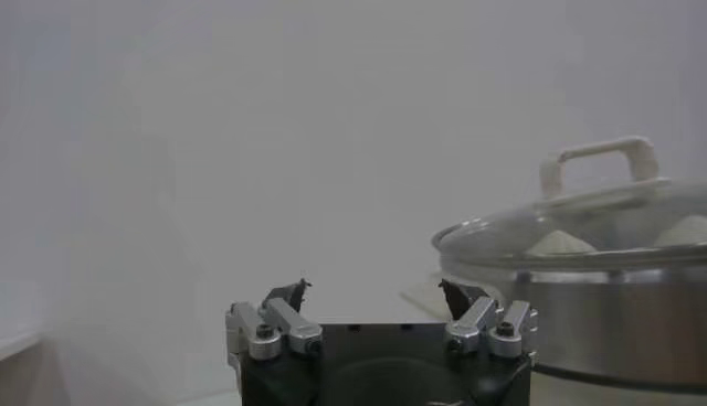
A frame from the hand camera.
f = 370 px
> Determine whether the spot at (69, 56) is positioned farther from the camera than the spot at (573, 25). (Y/N)
N
> How much distance separates the camera from the spot at (282, 35)? (Unit: centimetres)
58.9 centimetres
> How far away does the spot at (474, 171) sit from the point where this was shot? (Unit: centimetres)
63.7 centimetres
> Looking at this photo, what's the depth of the spot at (323, 117)? (Unit: centimetres)
60.5 centimetres
> Along the viewing direction, how far away is the spot at (229, 17)? (Unit: centimetres)
57.7 centimetres
> Please report the distance between the lens and the spot at (106, 364). (Unit: centimetres)
59.2 centimetres
> How far are the spot at (474, 171) and the spot at (323, 117) from each other? (Unit: centimetres)
27.8 centimetres
